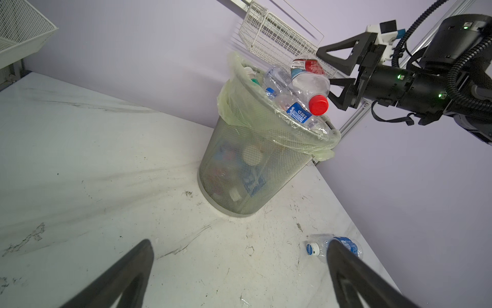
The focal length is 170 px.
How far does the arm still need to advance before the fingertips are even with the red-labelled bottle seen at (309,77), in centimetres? Still 29.9 centimetres.
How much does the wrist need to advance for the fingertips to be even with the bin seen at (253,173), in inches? That'd be 9.5 inches.
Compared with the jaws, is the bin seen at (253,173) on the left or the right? Right, judging by the image.
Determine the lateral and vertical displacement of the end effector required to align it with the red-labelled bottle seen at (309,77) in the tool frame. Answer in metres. Move the gripper 0.131 metres right and 0.057 metres up.
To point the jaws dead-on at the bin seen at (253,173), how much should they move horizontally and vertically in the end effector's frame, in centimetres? The alignment correction needed for the bin seen at (253,173) in the gripper frame is 2.3 centimetres right and 11.4 centimetres down.
